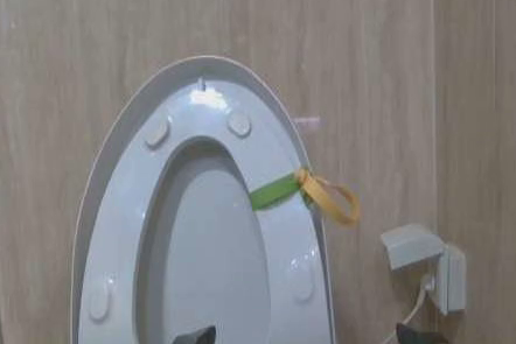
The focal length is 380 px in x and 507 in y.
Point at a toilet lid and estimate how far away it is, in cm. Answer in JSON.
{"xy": [176, 257], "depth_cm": 62.0}
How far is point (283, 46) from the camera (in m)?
0.861
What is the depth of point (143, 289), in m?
0.576
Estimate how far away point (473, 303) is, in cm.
74.9
